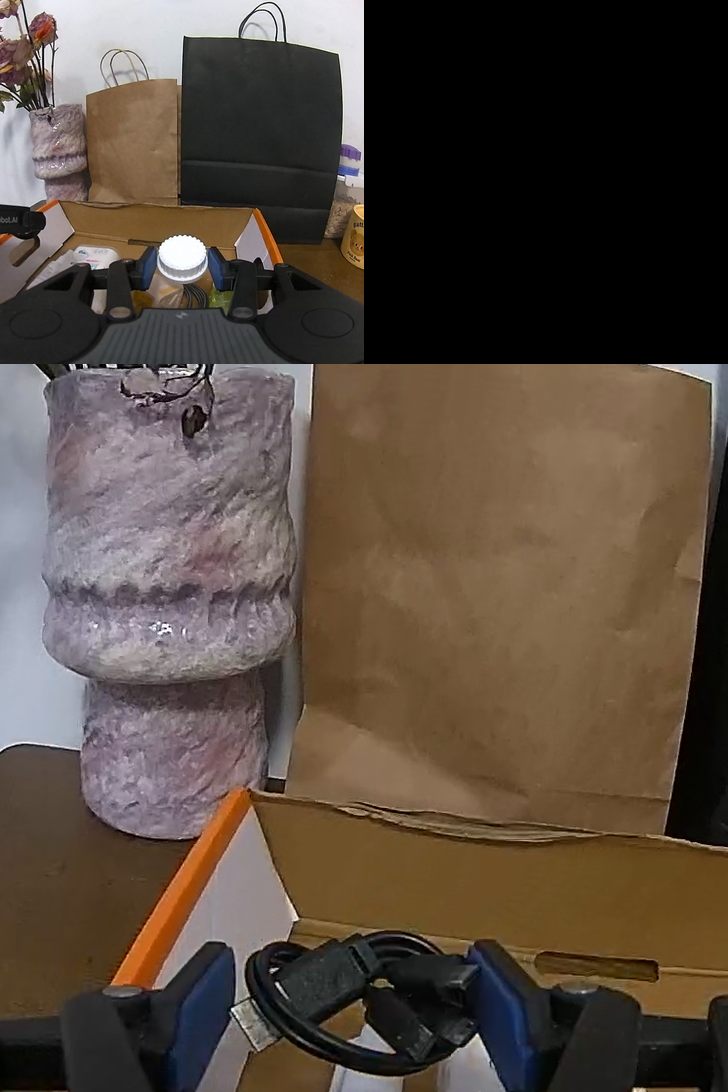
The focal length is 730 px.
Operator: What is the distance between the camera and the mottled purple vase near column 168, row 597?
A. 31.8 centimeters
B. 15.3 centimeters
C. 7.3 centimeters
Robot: A
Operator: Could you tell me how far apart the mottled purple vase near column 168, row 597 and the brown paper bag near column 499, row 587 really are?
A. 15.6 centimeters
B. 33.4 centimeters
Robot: A
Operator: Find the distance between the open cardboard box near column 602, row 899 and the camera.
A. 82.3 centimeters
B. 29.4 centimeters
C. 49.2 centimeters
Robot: B
